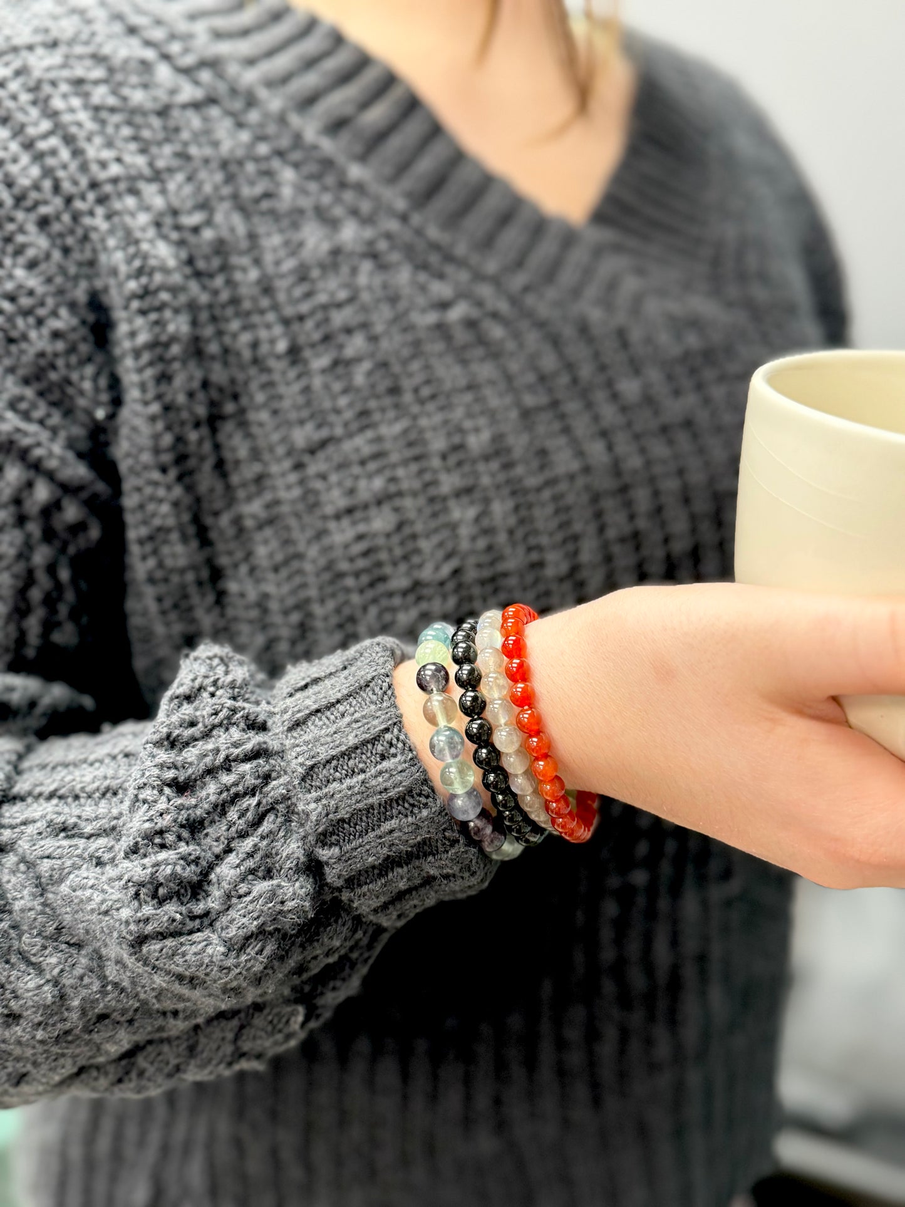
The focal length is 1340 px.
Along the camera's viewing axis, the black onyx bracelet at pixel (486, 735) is 321 mm out.
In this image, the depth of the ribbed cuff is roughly 333 mm.
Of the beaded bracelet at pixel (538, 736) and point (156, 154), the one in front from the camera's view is the beaded bracelet at pixel (538, 736).
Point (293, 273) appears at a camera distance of 419 mm.
